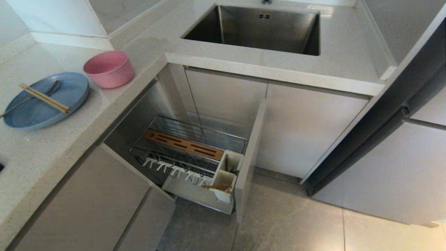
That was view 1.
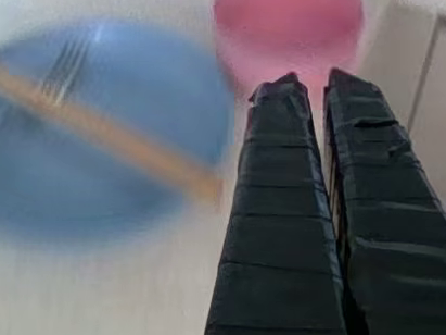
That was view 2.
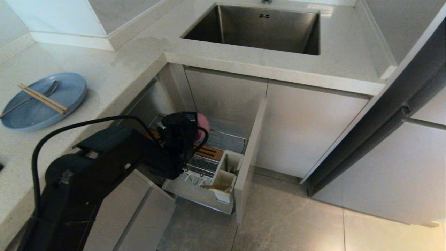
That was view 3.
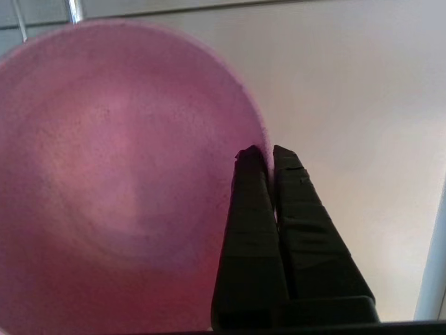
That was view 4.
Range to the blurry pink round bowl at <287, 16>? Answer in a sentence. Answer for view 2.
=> The blurry pink round bowl at <287, 16> is at a depth of 56.0cm.
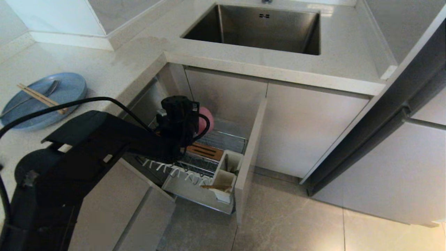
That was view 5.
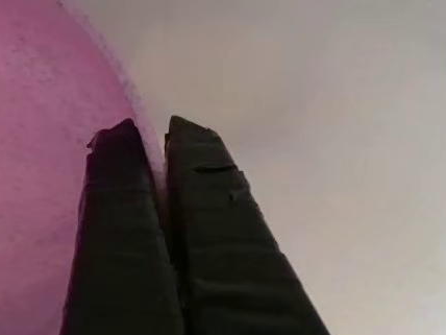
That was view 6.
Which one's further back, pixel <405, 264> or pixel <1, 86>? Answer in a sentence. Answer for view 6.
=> Between pixel <405, 264> and pixel <1, 86>, the object deeper in the scene is pixel <405, 264>.
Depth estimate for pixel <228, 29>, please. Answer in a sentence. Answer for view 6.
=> The depth at pixel <228, 29> is 21.6cm.
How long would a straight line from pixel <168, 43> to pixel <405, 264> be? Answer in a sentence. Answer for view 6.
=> The Euclidean distance from pixel <168, 43> to pixel <405, 264> measures 10.7cm.
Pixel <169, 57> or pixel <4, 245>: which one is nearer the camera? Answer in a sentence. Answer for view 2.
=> Of pixel <169, 57> and pixel <4, 245>, the lower depth value goes to pixel <4, 245>.
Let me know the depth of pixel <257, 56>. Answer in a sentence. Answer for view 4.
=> Relative to the camera, pixel <257, 56> sits at a depth of 21.1cm.
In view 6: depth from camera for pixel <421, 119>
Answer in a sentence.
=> The photo places pixel <421, 119> at a depth of 21.4cm.
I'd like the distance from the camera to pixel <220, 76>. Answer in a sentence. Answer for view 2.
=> Pixel <220, 76> sits 50.3cm from the camera.
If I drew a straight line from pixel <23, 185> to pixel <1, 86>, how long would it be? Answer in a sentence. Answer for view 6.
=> Pixel <1, 86> lies at a distance from pixel <23, 185> of about 2.6cm.
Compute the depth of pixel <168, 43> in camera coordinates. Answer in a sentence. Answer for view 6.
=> Pixel <168, 43> has a depth from the camera of 22.2cm.
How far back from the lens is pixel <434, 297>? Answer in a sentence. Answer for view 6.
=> The photo places pixel <434, 297> at a depth of 23.9cm.
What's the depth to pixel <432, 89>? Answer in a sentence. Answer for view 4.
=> Pixel <432, 89> sits 18.0cm from the camera.
